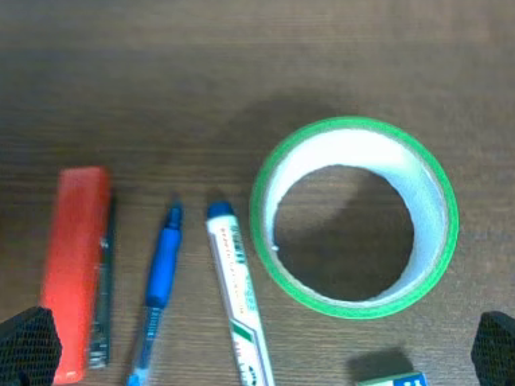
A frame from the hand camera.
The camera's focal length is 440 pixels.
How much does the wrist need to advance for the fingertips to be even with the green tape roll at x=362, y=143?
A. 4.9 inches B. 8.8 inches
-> A.
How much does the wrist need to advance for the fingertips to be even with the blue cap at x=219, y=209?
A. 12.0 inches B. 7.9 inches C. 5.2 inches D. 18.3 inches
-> C.
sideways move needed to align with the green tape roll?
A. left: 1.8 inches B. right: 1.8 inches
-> B.
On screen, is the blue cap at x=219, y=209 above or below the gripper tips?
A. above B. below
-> A.
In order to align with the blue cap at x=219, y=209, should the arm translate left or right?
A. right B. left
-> B.
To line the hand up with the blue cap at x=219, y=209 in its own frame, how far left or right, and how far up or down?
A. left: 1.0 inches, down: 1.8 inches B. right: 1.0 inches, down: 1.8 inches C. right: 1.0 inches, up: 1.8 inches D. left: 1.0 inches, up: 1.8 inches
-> A.
